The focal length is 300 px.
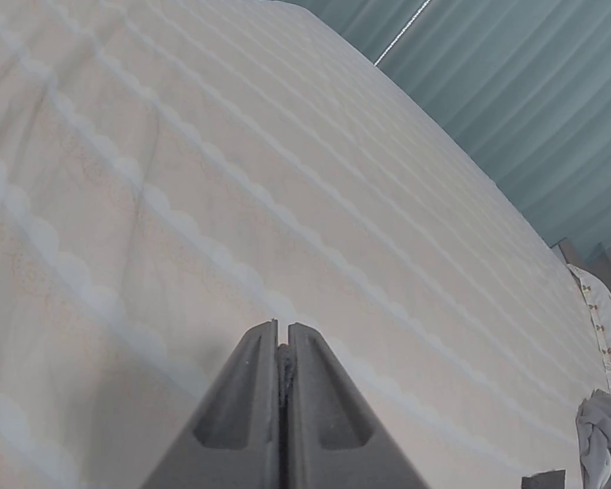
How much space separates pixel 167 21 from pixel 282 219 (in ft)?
1.064

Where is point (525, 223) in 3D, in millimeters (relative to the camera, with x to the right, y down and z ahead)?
(786, -40, 971)

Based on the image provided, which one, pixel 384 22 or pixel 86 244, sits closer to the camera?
pixel 86 244

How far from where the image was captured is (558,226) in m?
1.297

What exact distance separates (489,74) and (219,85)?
122.5 cm

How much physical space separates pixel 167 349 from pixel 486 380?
13.68 inches

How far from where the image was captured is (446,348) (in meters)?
0.312

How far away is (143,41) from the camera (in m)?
0.264

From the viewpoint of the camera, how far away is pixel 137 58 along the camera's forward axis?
0.245 meters

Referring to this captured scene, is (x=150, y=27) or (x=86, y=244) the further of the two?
(x=150, y=27)

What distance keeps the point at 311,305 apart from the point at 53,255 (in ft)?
0.576

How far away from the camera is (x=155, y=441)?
133mm

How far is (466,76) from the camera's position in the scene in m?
1.060

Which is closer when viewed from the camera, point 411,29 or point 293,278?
point 293,278

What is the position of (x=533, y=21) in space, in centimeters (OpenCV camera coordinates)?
(92.6, -80.1, 82.4)

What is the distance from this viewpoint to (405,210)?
0.413 meters

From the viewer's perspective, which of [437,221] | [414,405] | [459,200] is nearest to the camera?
[414,405]

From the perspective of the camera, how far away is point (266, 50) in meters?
0.442

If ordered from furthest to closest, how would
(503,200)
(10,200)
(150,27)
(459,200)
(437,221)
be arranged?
(503,200) > (459,200) > (437,221) > (150,27) > (10,200)

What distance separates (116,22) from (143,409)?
1.240 ft

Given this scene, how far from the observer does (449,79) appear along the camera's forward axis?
1.091m

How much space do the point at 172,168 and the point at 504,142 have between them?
1418mm

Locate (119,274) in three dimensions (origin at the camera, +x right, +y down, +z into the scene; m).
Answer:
(-0.105, 0.021, 0.158)
